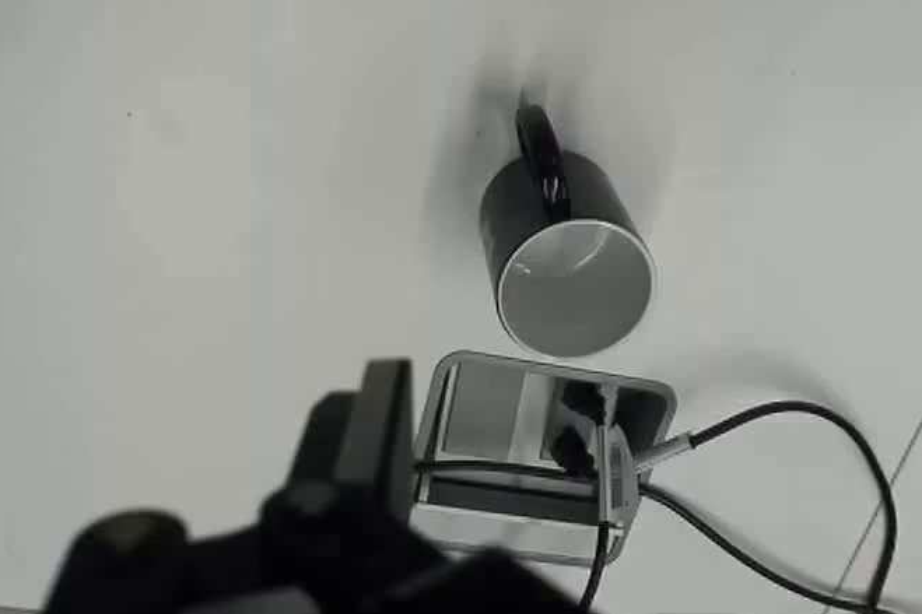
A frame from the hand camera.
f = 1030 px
(1) Can you estimate how long the black mug at (x=568, y=258) is?
A. 75 centimetres B. 22 centimetres C. 12 centimetres D. 40 centimetres
Solution: C.
(2) For a 5 centimetres opening, is the black mug at (x=568, y=258) narrow enough?
A. Yes B. No
Solution: B.
(3) What's the depth of the black mug at (x=568, y=258) in this frame?
A. 259 centimetres B. 123 centimetres C. 59 centimetres D. 544 centimetres
Solution: C.
